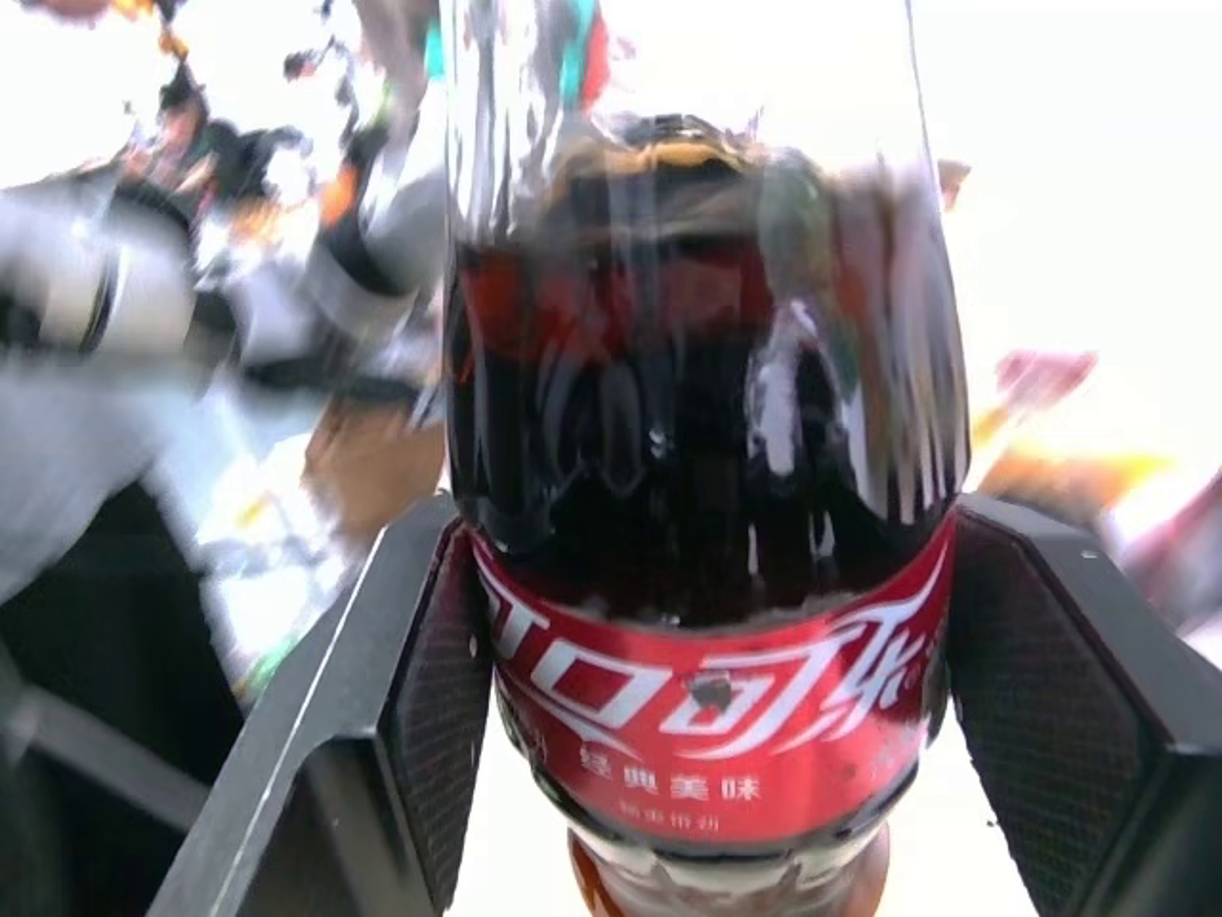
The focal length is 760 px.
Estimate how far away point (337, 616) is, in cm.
6.6
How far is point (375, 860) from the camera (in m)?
0.061
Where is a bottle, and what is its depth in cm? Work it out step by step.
Pixel: (770, 707)
Edges: (452, 459), (967, 456)
Size in the image = √((967 − 452)² + (459 − 456)²) = 515 px
Actual size ≈ 4.7 cm
Depth = focal length × actual size / size in the image = 760 × 4.7 / 515 = 6.9 cm
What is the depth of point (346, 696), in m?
0.059
